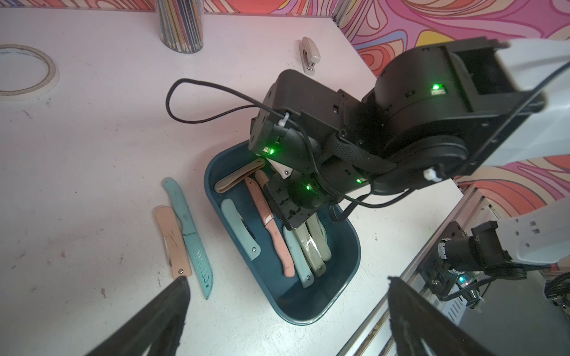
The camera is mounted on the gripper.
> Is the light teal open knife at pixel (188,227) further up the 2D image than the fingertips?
yes
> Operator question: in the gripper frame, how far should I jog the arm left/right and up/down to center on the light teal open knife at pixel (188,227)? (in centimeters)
left: 13.5 centimeters, then down: 9.9 centimeters
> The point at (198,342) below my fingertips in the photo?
yes
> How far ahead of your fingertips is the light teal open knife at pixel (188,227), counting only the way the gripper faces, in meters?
0.154 meters
